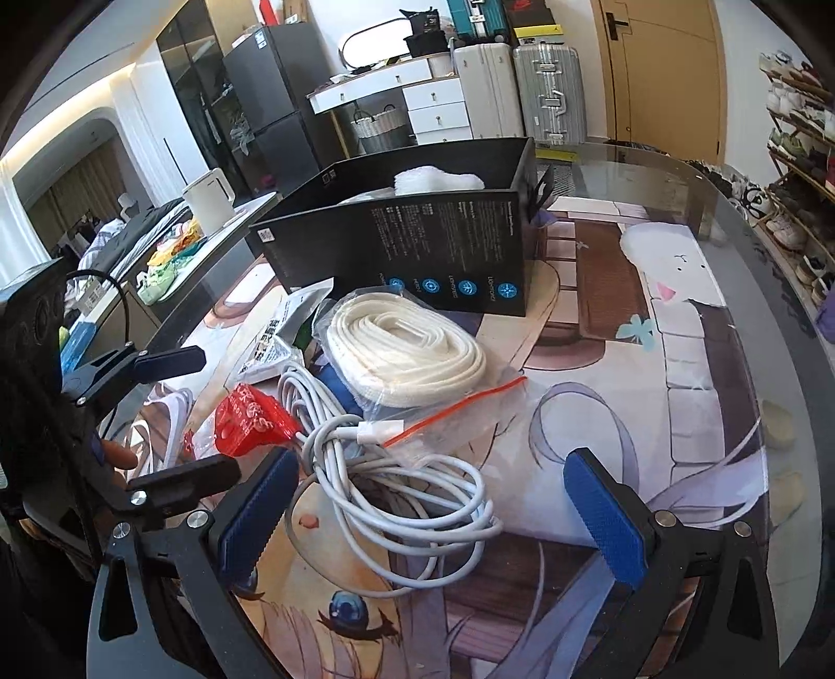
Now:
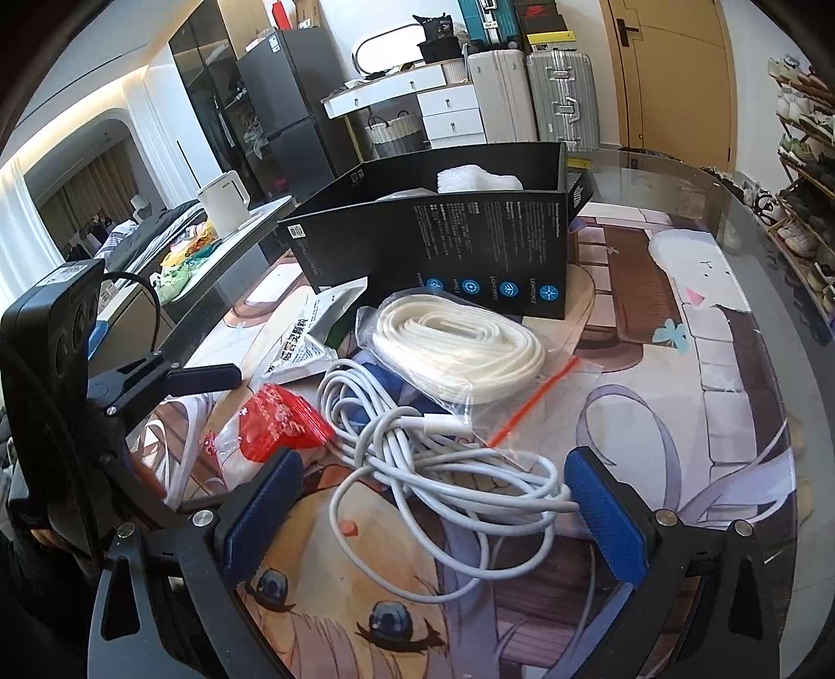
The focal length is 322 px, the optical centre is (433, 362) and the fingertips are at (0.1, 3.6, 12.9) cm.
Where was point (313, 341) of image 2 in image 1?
[281, 342]
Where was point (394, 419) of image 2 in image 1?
[332, 430]
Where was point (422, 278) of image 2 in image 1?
[384, 277]
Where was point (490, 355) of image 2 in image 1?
[434, 360]
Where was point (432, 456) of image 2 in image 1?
[375, 460]
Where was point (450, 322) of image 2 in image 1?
[402, 323]
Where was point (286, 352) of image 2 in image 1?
[259, 352]
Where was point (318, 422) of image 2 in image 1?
[285, 419]
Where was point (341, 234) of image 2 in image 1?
[307, 237]
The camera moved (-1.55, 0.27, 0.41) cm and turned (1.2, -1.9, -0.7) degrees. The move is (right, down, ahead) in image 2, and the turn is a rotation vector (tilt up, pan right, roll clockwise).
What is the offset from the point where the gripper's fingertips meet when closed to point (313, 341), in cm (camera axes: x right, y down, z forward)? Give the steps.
Same point in image 1: (281, 342)
Lens distortion: too large to triangulate
Depth ≈ 16.8 cm
Right of the camera ≈ -6.6 cm
Down from the camera ≈ -1.1 cm
Offset = (right, down, depth) - fingertips = (-6.6, -1.1, 16.8) - (0.1, 3.6, 12.9) = (-6.7, -4.7, 3.9) cm
If I closed now, would that point be between the fingertips? no
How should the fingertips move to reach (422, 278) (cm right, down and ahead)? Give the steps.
Same point in image 1: (384, 277)
Lens distortion: small
Corrected for the turn = (384, 277) rotated by (-1.2, 1.9, 0.7) degrees = (396, 284)
Shift in x = 396 - 422 = -26 px
Pixels from centre = 396 - 433 = -37 px
Depth = (focal length * move right - pixels from centre * move ahead) / shift = (322 * (-1.55) - (-37) * 0.41) / (-26) = (-499.1 - (-15.17)) / (-26) = -483.93 / (-26) = 18.6 cm
Right of the camera ≈ -0.7 cm
Down from the camera ≈ -5.0 cm
Offset = (right, down, depth) - fingertips = (-0.7, -5.0, 18.6) - (0.1, 3.6, 12.9) = (-0.8, -8.6, 5.7) cm
If I closed now, would that point be between the fingertips? no
